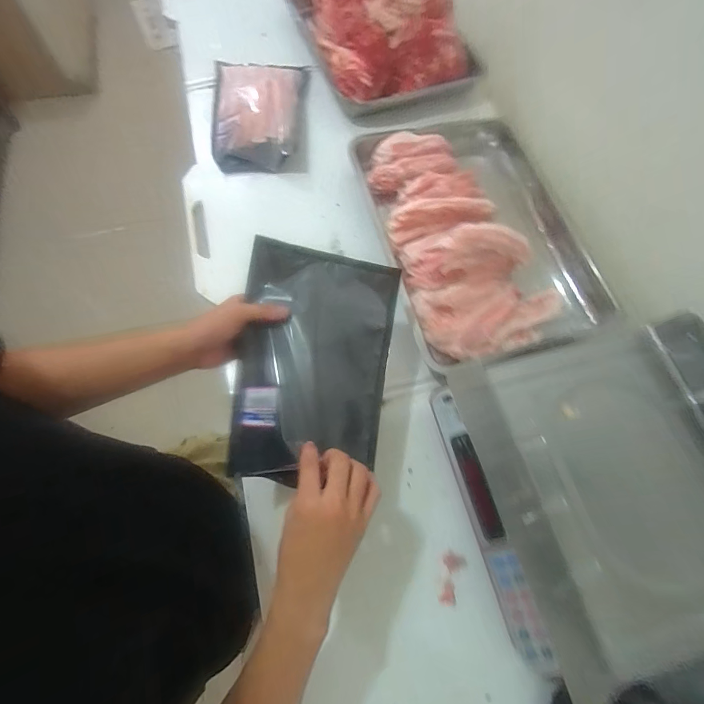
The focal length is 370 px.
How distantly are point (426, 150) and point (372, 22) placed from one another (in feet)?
0.80

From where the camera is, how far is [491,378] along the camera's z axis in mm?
491

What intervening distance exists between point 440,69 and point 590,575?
2.911ft

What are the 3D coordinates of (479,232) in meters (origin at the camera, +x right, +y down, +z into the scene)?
(0.191, -0.178, 0.559)

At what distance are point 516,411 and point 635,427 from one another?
149mm

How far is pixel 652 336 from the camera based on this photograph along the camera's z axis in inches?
20.35

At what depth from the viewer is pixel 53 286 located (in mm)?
1958

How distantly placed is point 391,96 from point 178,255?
1644 millimetres

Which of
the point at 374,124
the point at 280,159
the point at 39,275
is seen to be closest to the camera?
the point at 280,159

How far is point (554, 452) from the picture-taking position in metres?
0.46

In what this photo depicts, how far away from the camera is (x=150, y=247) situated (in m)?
1.98

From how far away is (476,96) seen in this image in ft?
2.64

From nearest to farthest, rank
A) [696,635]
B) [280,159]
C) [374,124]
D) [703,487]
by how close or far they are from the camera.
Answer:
1. [696,635]
2. [703,487]
3. [280,159]
4. [374,124]

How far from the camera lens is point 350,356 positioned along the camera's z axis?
50.2cm

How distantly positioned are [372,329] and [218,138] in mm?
542

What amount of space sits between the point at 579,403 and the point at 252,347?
42.9 centimetres

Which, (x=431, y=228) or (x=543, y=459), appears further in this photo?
(x=431, y=228)

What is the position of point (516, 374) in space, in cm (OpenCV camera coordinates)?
(21.8, 2.9, 49.6)

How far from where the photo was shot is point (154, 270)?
2.04 meters

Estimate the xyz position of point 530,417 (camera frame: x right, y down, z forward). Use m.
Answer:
(0.227, 0.083, 0.477)

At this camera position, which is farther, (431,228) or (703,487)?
(431,228)

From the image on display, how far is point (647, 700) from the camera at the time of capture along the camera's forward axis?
45.5 cm

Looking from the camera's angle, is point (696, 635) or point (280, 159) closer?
point (696, 635)
